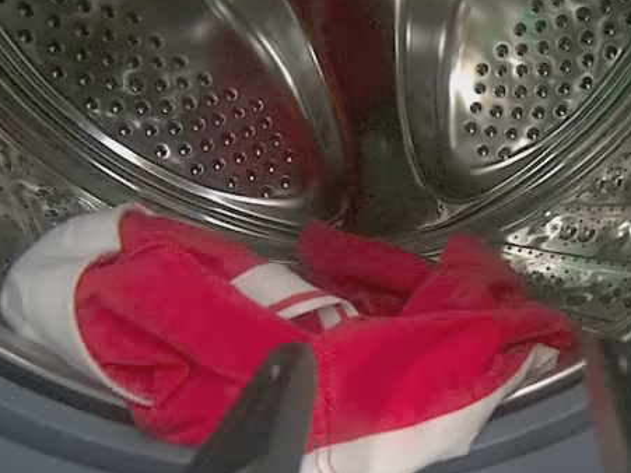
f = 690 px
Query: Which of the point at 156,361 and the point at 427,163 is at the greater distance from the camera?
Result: the point at 427,163
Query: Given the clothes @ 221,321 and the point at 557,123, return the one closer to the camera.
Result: the clothes @ 221,321
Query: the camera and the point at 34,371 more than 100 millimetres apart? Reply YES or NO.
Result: YES
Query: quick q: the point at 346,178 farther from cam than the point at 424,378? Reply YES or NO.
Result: YES
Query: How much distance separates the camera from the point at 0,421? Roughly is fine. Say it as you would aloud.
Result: two hundred twenty-four millimetres
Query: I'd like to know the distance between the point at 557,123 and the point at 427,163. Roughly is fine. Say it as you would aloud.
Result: ninety-seven millimetres
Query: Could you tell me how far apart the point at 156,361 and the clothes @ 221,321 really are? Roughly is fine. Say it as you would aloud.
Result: twenty-five millimetres
